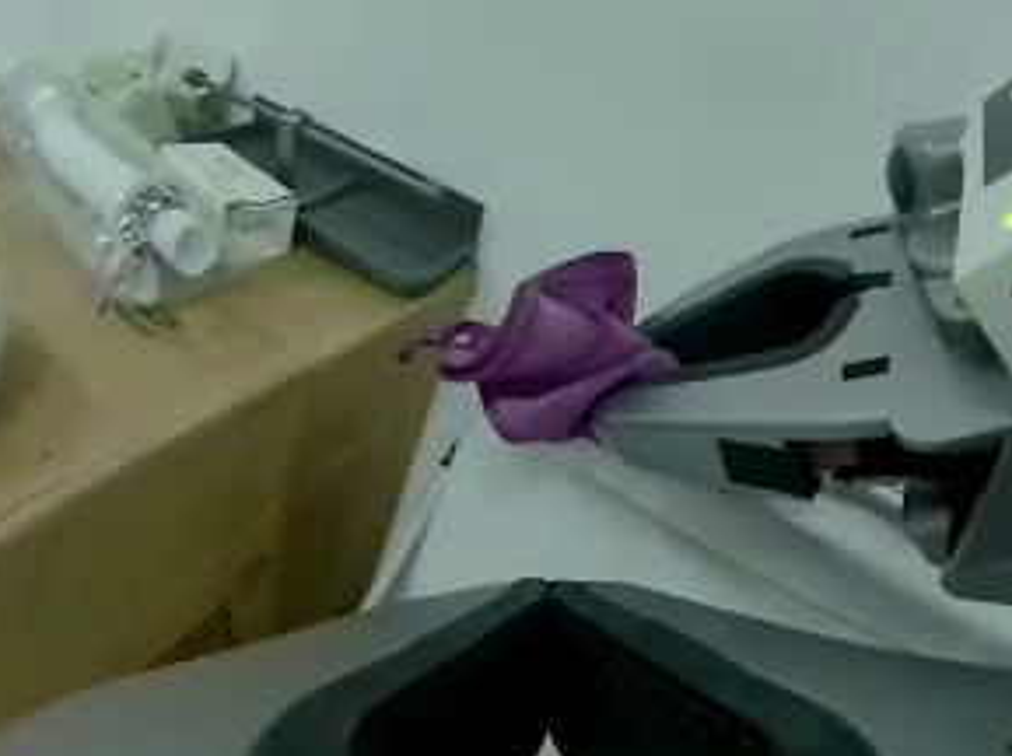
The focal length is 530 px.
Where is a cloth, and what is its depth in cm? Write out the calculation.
Location: (565, 348)
Endpoints: (511, 296), (586, 427)
Size in pixels = √((586 − 511)² + (427 − 296)²) = 151 px
Real size ≈ 4.9 cm
Distance = focal length × real size ÷ size in pixels = 530 × 4.9 ÷ 151 = 17.2 cm
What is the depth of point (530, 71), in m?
0.390
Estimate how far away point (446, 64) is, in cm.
41.2
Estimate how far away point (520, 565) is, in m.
0.263
